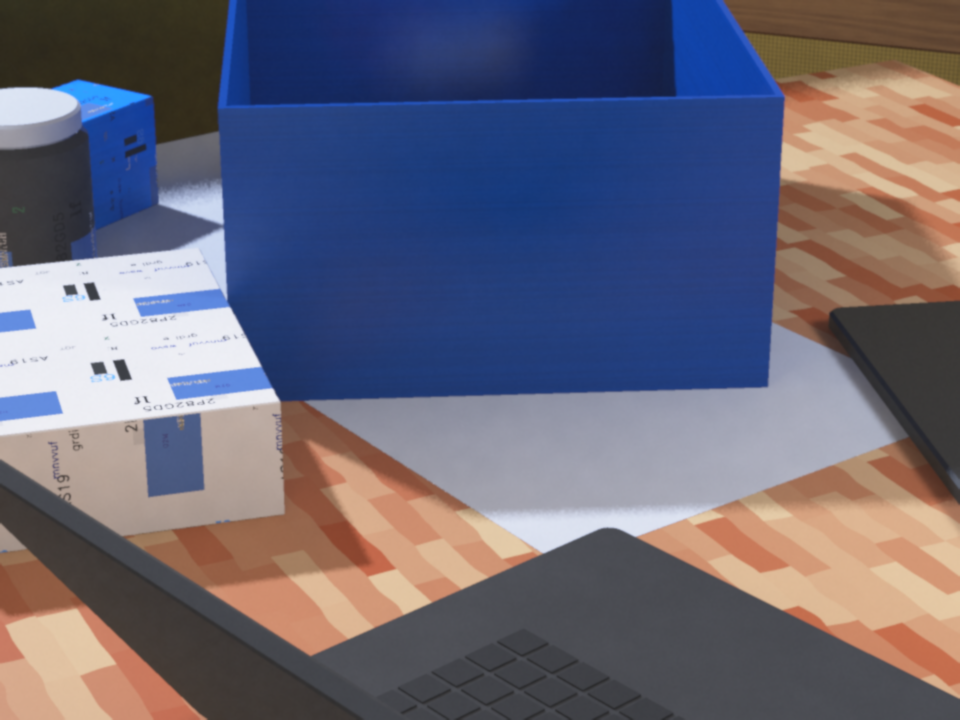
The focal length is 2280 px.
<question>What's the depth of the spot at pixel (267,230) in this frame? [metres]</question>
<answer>1.22 m.</answer>
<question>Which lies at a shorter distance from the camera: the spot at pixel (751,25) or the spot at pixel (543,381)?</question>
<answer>The spot at pixel (543,381).</answer>
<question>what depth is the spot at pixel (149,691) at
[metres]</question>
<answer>0.99 m.</answer>
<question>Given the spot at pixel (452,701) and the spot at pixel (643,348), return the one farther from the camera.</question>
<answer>The spot at pixel (643,348).</answer>
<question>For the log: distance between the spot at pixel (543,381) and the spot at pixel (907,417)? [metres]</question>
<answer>0.20 m.</answer>
